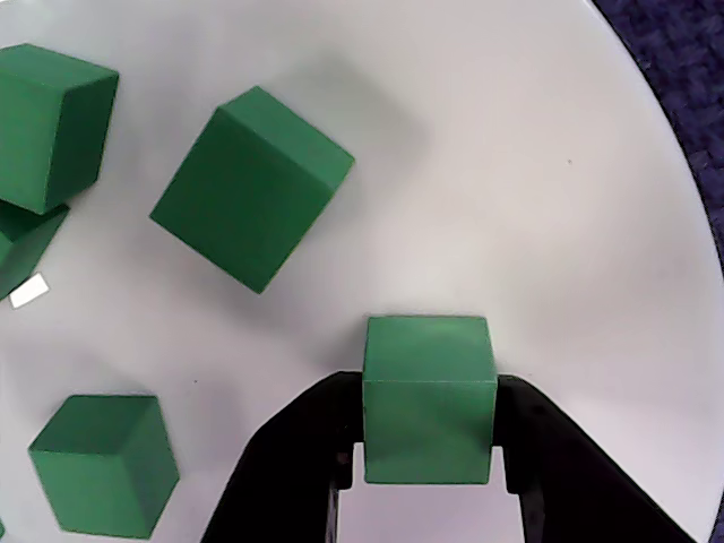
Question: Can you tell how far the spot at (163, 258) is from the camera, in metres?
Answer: 0.111 metres.

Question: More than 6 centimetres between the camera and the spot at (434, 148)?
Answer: Yes.

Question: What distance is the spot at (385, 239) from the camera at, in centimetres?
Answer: 10.8 centimetres.

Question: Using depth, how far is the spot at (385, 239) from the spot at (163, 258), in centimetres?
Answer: 4.3 centimetres.

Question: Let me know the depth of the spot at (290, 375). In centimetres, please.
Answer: 12.0 centimetres.

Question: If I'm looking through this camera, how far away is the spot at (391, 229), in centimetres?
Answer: 10.7 centimetres.

